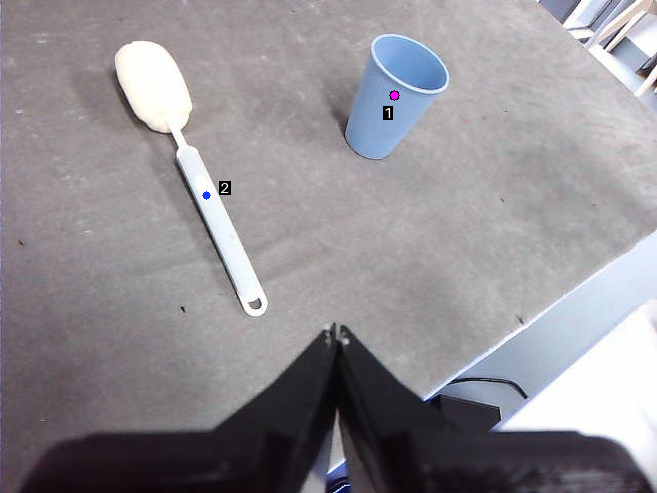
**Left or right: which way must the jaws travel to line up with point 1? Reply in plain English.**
Right, no doubt.

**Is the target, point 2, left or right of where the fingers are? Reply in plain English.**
It's left for point 2.

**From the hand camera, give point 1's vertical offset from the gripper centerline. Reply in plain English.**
5 cm up in the wrist view.

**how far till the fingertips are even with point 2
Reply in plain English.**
It's 27 cm.

